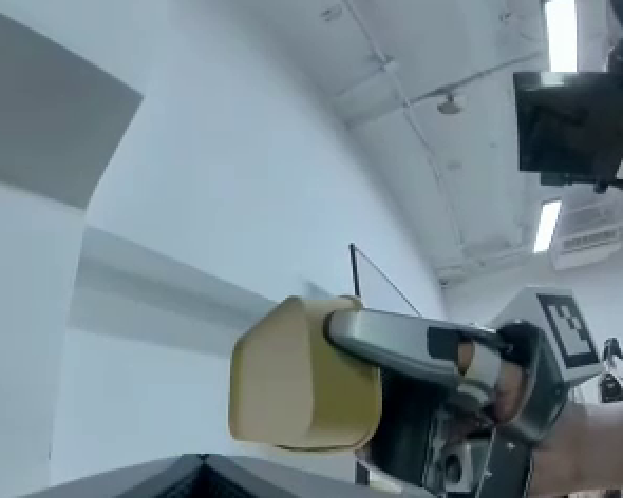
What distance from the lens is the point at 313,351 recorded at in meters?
0.196

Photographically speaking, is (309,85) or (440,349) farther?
(309,85)

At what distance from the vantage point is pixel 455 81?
89.42 inches

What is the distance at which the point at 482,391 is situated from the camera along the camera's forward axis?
18.2 cm

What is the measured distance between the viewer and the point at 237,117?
1007 millimetres

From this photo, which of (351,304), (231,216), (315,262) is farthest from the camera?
(315,262)

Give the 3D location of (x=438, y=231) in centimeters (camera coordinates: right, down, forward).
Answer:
(152.4, -23.0, 401.4)

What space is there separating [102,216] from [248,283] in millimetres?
400

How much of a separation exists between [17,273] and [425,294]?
3.670 meters

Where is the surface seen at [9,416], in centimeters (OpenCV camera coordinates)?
(-34.1, 19.5, 22.6)

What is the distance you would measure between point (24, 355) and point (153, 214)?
0.360 m

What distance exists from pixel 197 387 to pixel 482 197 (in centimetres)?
374.6

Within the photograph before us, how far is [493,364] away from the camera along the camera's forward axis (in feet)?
0.600

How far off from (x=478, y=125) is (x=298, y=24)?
1.753 m

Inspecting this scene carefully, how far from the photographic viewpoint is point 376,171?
9.294 feet

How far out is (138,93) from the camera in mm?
388

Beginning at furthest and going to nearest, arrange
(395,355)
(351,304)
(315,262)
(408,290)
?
(408,290), (315,262), (351,304), (395,355)

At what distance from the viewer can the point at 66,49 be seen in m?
0.291

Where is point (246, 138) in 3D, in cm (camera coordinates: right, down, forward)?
(-19.4, -36.0, 100.6)

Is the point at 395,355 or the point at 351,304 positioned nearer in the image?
the point at 395,355

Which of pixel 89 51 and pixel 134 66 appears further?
pixel 134 66

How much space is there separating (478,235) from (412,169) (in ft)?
6.234

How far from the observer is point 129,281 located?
0.616 metres
